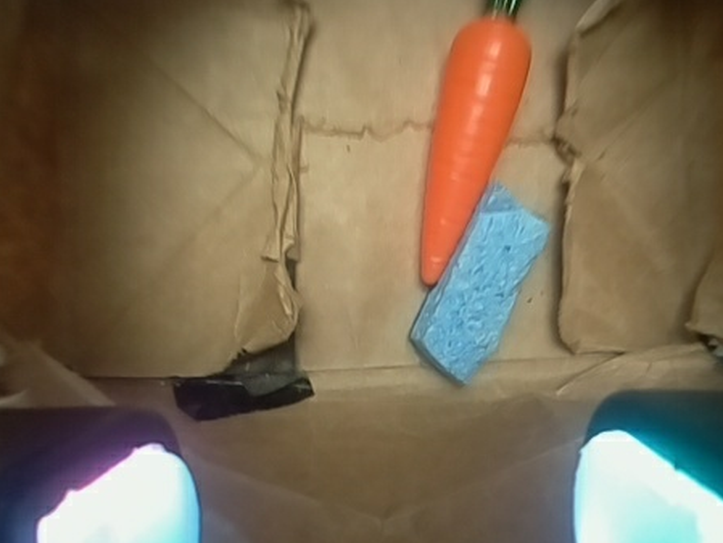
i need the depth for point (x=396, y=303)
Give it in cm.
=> 20.4
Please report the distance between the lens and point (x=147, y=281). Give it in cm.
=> 19.8
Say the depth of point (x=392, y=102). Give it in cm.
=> 20.2
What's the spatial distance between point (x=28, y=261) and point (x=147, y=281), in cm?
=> 4.3
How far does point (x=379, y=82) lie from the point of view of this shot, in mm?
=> 201
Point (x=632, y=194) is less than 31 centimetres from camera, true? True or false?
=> True
